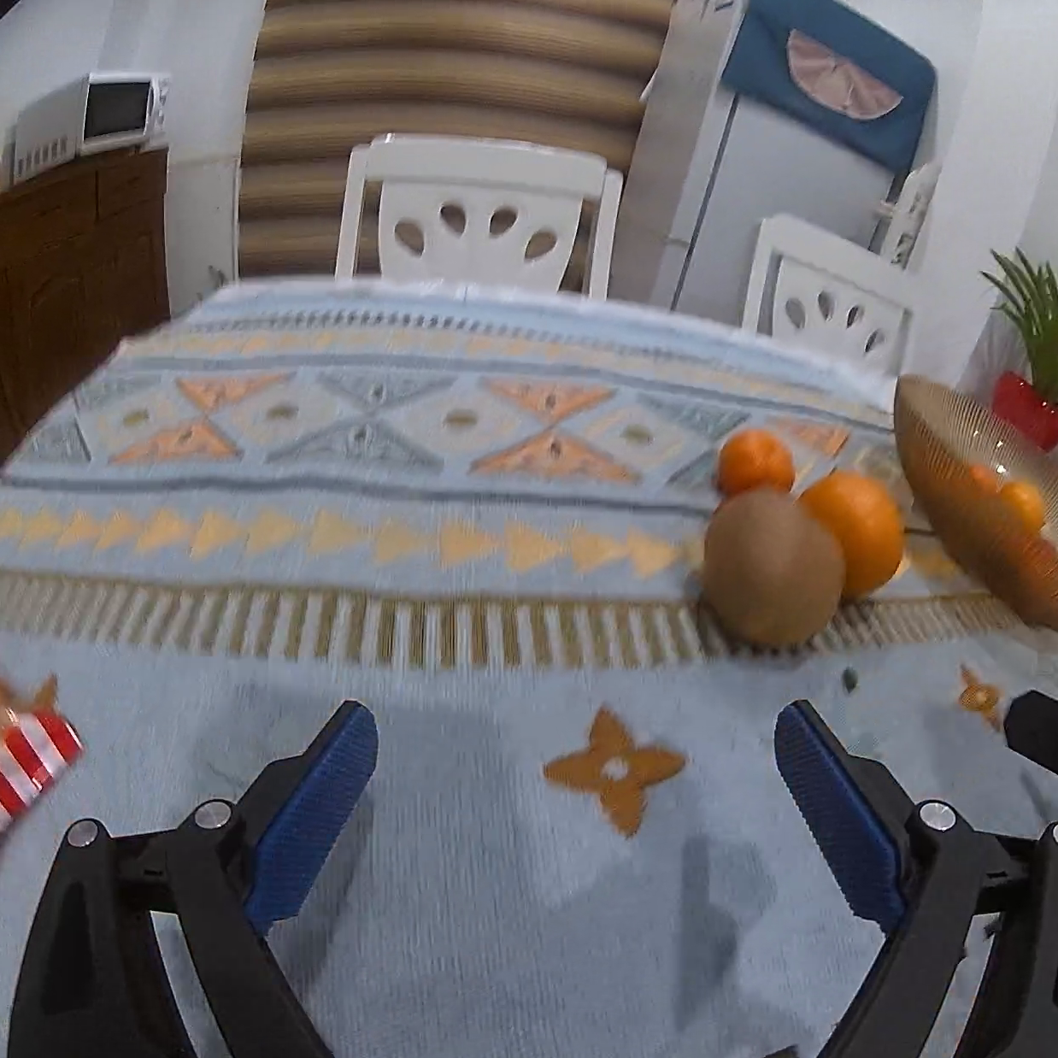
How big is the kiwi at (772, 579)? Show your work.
Real size ≈ 5.7 cm
Edges: (767, 646), (780, 493)
Size in pixels = √((780 − 767)² + (646 − 493)²) = 154 px
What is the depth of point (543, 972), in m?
0.105
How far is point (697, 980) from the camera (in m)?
0.107
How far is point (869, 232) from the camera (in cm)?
98.4
